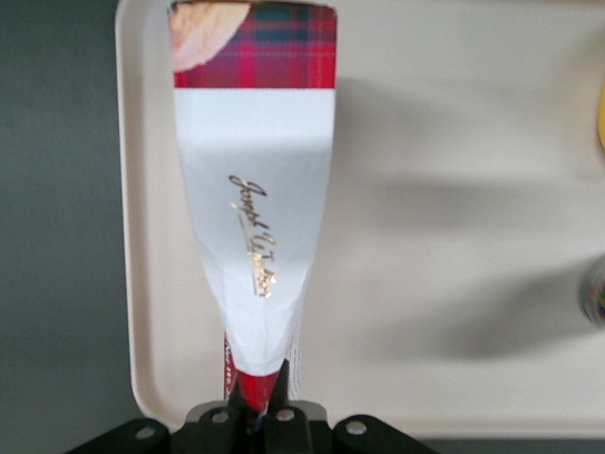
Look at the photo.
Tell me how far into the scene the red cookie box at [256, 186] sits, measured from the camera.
0.110 m
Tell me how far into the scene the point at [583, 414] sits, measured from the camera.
0.292 m
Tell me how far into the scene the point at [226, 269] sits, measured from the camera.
0.115 m
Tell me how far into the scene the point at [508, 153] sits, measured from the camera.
0.255 m
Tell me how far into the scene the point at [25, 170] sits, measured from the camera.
0.241 m
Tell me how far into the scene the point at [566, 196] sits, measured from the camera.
0.262 m
